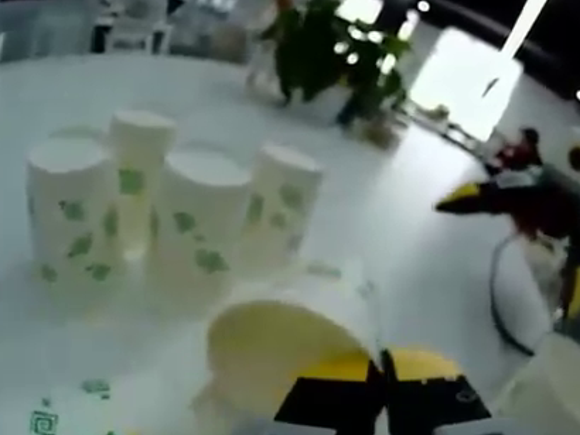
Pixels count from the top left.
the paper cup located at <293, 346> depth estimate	3.9 inches.
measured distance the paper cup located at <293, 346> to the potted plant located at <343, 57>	25.0 inches.
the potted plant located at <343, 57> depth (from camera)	23.1 inches.
